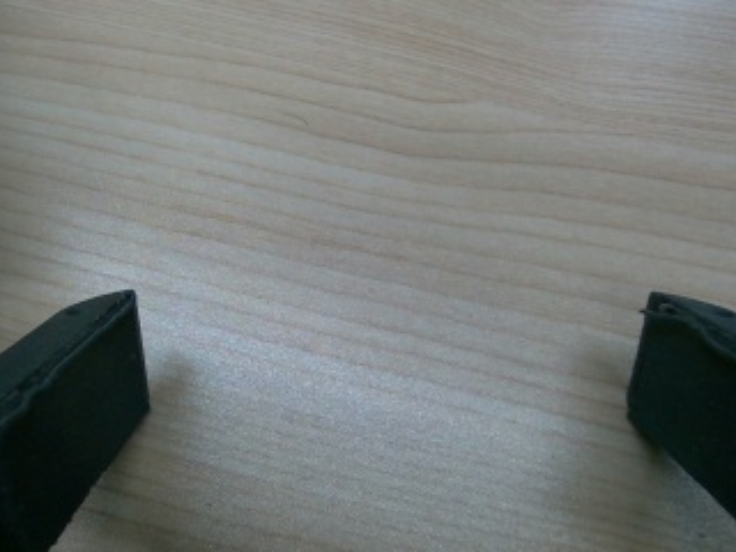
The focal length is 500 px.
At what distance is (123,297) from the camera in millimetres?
77

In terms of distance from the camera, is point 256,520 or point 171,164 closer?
point 256,520

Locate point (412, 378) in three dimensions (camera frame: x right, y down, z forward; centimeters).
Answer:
(0.9, 2.0, 9.9)

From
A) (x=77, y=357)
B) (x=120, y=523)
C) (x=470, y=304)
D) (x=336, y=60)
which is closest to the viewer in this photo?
(x=77, y=357)

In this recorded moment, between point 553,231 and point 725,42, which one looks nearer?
point 553,231

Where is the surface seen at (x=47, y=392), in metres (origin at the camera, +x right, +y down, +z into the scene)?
(-0.039, 0.014, 0.058)

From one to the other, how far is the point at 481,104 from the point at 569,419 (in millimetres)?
80

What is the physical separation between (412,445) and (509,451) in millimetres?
18

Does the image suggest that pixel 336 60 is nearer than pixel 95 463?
No

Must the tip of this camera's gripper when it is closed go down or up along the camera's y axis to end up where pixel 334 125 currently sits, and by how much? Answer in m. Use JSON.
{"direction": "up", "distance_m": 0.045}

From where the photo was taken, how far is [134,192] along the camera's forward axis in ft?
0.378

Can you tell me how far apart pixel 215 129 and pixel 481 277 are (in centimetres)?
7.5

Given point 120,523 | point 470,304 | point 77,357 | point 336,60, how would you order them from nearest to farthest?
point 77,357 → point 120,523 → point 470,304 → point 336,60

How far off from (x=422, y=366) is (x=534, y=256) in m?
0.036

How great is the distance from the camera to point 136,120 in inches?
4.91

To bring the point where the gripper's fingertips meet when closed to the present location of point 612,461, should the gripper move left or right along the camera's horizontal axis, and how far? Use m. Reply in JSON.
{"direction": "right", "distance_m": 0.042}

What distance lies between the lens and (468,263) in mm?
111

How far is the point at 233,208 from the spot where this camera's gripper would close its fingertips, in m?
0.041

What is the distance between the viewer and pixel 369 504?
89 mm

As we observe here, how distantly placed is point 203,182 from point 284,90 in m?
0.035

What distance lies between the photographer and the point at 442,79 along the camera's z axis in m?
0.135

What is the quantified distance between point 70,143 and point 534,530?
0.439 feet

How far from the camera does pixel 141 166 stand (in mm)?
119

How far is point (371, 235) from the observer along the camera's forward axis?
11.3 centimetres

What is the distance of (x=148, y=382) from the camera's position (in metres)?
0.096

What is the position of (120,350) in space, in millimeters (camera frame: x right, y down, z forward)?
(-38, 11, 74)

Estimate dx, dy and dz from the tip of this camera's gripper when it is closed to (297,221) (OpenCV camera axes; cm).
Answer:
(-1.9, -1.9, 0.1)
